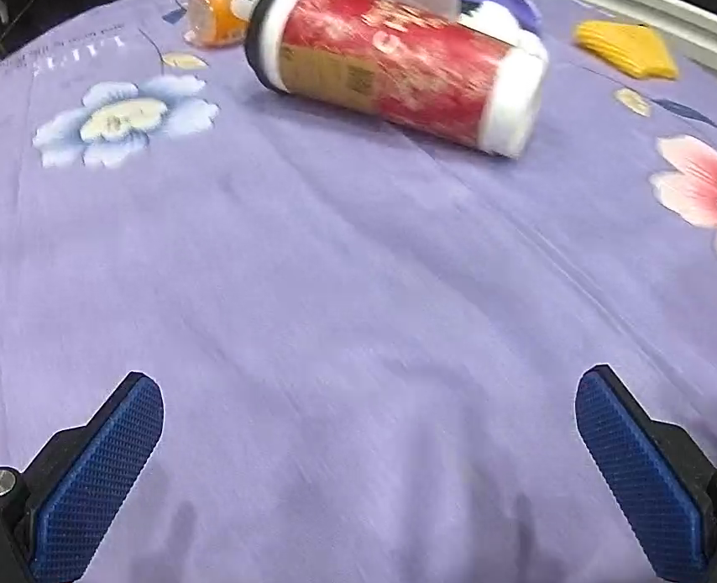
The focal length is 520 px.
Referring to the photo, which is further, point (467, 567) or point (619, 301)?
point (619, 301)

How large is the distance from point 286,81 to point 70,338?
0.658 ft

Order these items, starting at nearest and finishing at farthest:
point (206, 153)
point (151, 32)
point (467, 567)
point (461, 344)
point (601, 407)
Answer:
point (601, 407), point (467, 567), point (461, 344), point (206, 153), point (151, 32)

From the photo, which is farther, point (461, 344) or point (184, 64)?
point (184, 64)

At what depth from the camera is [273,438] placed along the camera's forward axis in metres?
0.171

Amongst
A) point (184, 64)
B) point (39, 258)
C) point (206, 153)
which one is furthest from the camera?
point (184, 64)

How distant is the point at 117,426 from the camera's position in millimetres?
95

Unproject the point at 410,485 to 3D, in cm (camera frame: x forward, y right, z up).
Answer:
(15.9, 1.7, -6.3)

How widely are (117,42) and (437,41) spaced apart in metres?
0.359

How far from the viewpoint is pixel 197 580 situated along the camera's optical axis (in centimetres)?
13.5

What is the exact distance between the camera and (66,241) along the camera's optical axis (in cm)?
23.6

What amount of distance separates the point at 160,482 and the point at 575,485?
0.138 metres

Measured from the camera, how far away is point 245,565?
140mm

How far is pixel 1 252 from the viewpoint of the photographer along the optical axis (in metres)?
0.229

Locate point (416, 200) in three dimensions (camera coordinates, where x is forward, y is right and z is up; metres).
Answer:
(0.258, 0.030, 0.046)

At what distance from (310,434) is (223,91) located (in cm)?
27.2

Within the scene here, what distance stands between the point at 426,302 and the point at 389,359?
0.033 m

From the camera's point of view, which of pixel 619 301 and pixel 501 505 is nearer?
pixel 501 505

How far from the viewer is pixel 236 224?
245 mm

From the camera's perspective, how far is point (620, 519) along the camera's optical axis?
0.145m

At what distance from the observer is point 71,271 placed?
0.222 m

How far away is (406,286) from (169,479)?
0.403 feet

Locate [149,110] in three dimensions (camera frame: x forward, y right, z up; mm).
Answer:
(330, -151, 125)
